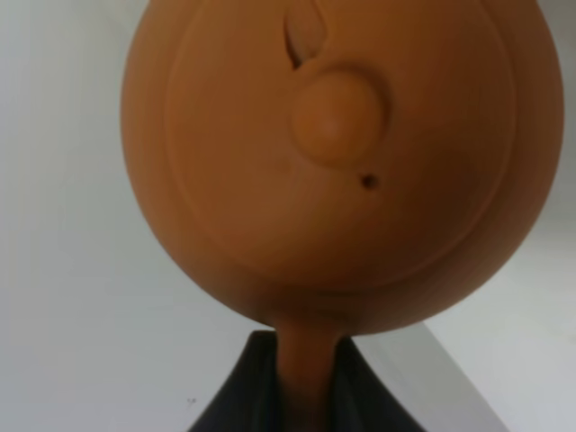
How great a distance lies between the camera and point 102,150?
1.047ft

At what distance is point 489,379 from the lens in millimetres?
285

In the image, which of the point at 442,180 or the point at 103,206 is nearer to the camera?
the point at 442,180

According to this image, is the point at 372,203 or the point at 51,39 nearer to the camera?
the point at 372,203

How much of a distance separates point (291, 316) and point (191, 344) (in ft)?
0.82

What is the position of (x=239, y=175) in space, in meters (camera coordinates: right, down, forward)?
(-0.008, -0.006, 0.092)

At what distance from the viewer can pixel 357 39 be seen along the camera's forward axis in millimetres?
86

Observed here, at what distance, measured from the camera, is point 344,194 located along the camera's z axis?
89 millimetres

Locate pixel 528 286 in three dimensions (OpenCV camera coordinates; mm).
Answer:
(98, 30, 223)

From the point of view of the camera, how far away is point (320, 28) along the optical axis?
87 millimetres

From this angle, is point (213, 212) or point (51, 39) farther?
point (51, 39)

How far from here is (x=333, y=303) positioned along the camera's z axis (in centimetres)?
9.6

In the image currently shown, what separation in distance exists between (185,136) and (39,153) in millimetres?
256

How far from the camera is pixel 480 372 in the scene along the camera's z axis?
28.8 centimetres

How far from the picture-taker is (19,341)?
328 mm

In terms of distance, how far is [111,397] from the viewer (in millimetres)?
333

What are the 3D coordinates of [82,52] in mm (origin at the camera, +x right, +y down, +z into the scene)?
(-117, -92, 317)

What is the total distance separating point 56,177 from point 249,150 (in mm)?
259

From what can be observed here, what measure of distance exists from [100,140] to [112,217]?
0.04 metres

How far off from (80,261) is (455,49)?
0.28 meters

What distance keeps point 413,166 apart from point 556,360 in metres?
0.19
